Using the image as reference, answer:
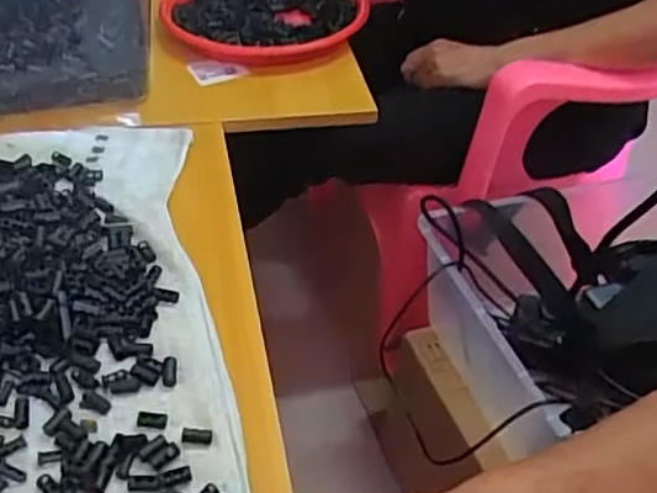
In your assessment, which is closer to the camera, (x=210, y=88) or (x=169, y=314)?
(x=169, y=314)

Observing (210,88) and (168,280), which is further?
(210,88)

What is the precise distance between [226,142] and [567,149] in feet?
1.446

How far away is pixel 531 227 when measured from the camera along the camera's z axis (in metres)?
0.890

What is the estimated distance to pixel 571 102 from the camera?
0.865 m

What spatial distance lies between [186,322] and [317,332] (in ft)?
2.364

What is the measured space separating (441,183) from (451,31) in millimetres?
190

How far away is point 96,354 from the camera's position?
1.577 feet

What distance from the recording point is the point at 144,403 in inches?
18.01

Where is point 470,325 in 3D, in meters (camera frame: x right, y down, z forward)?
(0.153, 0.086, 0.825)

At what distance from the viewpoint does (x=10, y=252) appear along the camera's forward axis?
0.502m

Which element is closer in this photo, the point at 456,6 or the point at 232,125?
the point at 232,125

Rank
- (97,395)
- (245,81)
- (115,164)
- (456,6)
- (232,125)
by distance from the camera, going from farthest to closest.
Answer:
(456,6), (245,81), (232,125), (115,164), (97,395)

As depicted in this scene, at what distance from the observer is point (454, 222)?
823 millimetres

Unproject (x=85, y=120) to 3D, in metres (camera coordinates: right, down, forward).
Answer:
(-0.236, -0.123, 0.688)

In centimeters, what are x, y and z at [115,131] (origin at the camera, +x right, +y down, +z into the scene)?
(-20.3, -11.0, 67.8)

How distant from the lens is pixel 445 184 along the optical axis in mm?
945

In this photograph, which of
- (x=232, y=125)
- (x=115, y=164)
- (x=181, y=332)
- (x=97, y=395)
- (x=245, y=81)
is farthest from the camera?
(x=245, y=81)

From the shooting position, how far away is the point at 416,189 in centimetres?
92.4

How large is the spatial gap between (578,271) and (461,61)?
0.292 m

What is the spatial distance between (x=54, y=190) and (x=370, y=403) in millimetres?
604

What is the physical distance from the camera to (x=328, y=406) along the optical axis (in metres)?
1.073

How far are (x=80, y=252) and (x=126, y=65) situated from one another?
23.0cm
